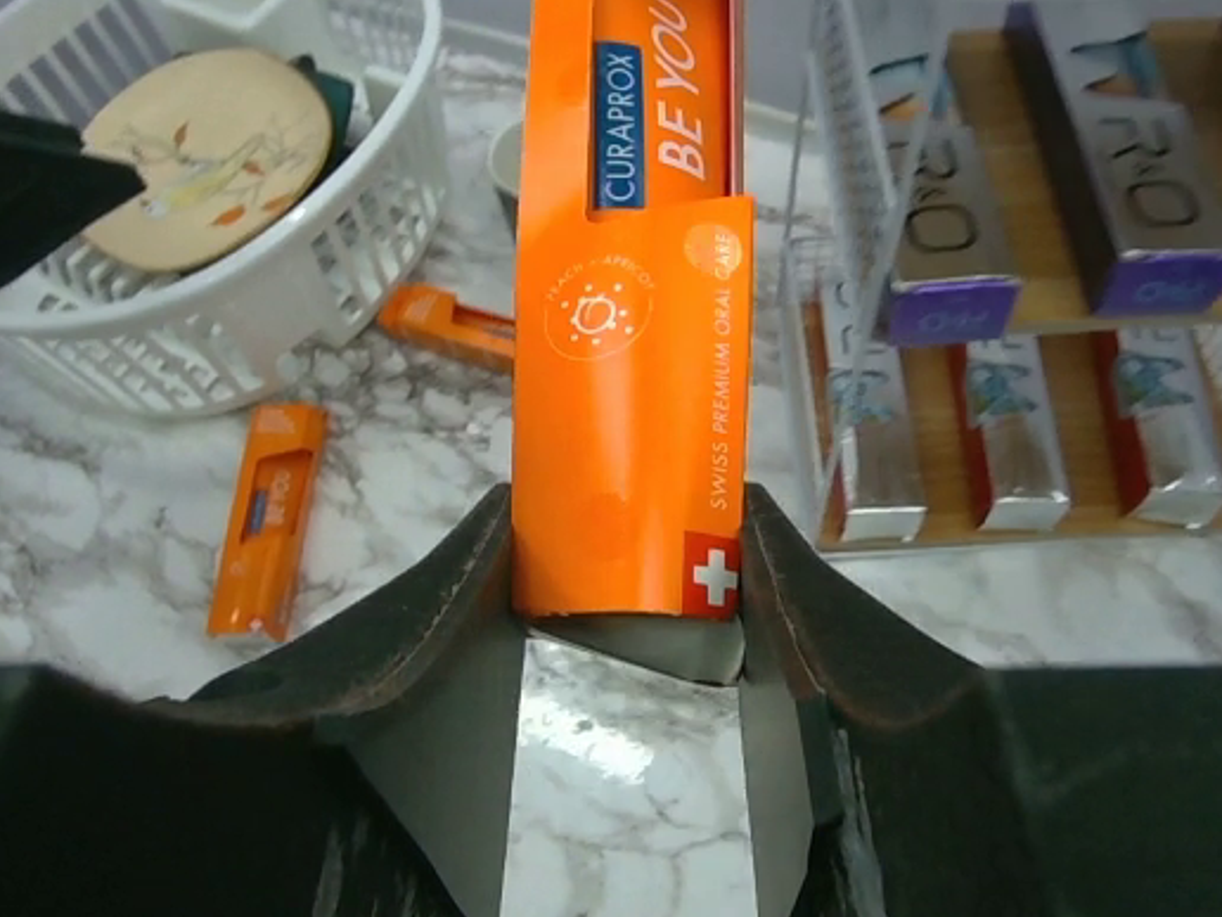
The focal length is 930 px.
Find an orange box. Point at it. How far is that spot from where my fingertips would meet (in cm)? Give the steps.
Where the fingertips would meet: at (631, 505), depth ~ 14.9 cm
Orange box: at (633, 240), depth ~ 13.5 cm
Ahead = object depth - fingertip depth = 13.5 - 14.9 = -1.4 cm
Right of the fingertips ~ 0.1 cm
Down from the fingertips ~ -4.0 cm
Distance = sqrt(ahead**2 + right**2 + down**2) = sqrt((-1.4)**2 + 0.1**2 + (-4.0)**2) = 4.2 cm
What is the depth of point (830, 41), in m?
0.443
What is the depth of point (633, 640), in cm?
13.5
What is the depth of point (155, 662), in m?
0.573
